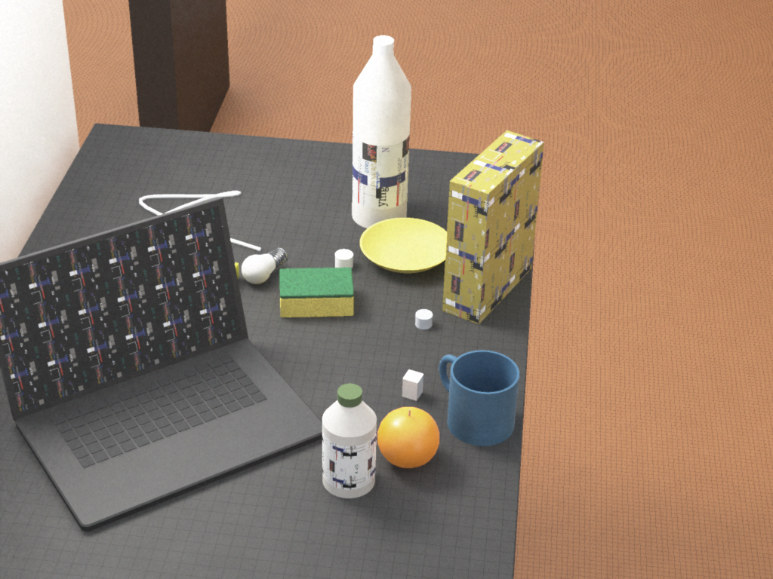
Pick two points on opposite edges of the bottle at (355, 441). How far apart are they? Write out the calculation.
Physical size ≈ 6.5 cm
Endpoints: (322, 441), (375, 441)
Size in pixels = 375 - 322 = 53 px
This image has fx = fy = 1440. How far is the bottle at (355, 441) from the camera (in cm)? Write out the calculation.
Distance = focal length * physical size / size in pixels = 1440 * 6.5 / 53 = 176.6 cm
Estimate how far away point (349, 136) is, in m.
4.253
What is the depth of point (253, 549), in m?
1.721
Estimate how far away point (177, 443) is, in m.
1.852
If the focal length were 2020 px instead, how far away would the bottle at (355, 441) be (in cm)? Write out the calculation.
Distance = focal length * physical size / size in pixels = 2020 * 6.5 / 53 = 247.7 cm
